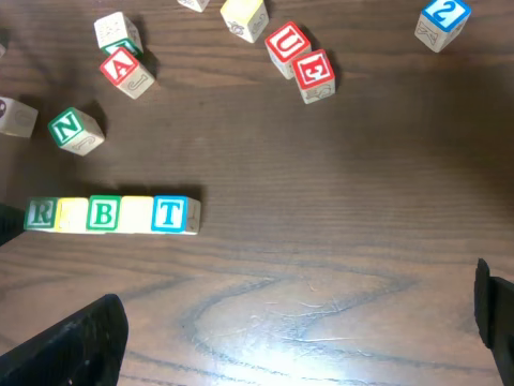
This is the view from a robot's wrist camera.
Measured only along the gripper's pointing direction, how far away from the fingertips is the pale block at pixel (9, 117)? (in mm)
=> The pale block at pixel (9, 117) lies ahead of the gripper tips, along the gripper axis, by 252 millimeters.
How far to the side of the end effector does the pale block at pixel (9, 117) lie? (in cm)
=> The sideways correction needed to align the end effector with the pale block at pixel (9, 117) is 27.2 centimeters to the left.
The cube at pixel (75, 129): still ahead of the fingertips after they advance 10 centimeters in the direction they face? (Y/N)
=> Y
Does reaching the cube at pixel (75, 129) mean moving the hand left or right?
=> To grasp the cube at pixel (75, 129), the jaws have to slide left.
